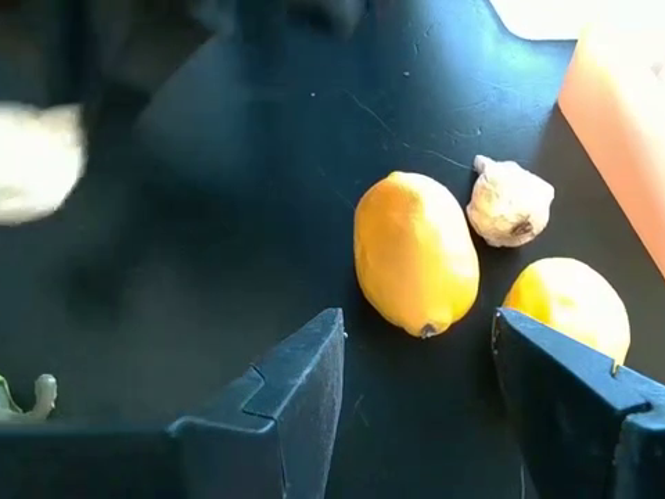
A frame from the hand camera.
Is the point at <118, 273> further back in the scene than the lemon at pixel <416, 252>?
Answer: yes
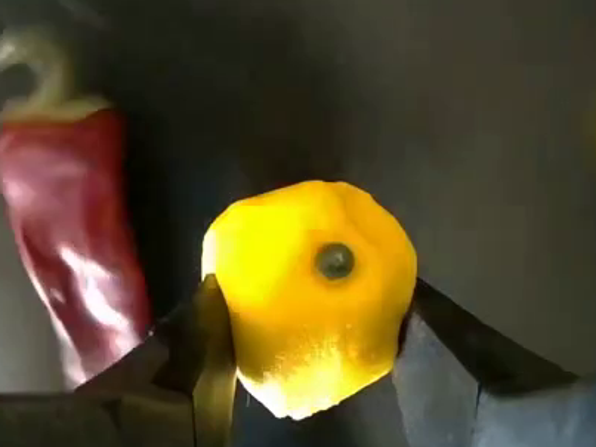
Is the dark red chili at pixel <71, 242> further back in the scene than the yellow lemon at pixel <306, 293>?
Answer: yes
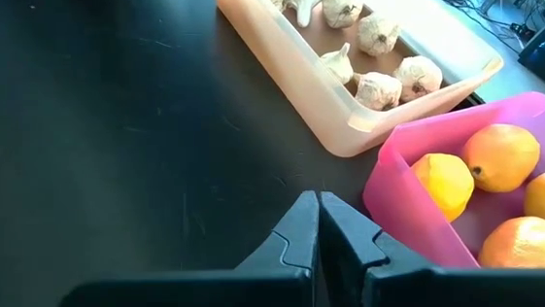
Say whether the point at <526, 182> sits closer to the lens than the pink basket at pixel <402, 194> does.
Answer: no
